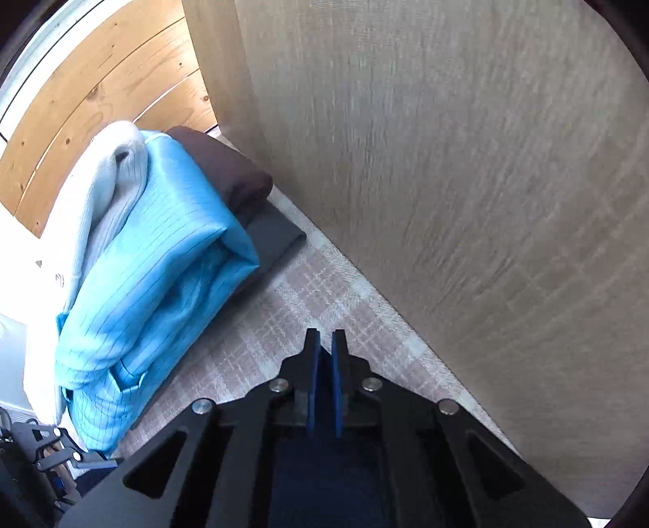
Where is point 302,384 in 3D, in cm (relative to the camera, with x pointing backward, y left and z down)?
(-7.7, 0.7, 4.1)

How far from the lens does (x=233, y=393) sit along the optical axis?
5.74 inches

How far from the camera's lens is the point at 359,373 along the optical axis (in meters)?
0.084

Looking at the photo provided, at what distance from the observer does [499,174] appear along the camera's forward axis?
0.165 feet

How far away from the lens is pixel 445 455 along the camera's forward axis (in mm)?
44

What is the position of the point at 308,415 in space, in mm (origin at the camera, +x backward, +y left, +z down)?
(-65, 5, 45)

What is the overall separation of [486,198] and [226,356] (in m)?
0.175

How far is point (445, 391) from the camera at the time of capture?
123mm

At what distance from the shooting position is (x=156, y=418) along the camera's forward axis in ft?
0.481

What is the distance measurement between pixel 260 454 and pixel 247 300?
136mm

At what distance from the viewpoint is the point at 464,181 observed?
6.3cm

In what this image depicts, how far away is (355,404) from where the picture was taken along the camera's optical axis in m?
0.069

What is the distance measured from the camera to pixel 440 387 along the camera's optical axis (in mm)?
125

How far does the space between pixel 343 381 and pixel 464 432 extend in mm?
45

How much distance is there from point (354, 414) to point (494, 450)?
0.044 m

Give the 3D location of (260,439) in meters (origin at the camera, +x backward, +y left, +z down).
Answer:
(-0.049, 0.016, 0.043)

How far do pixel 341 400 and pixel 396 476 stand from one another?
0.113 feet
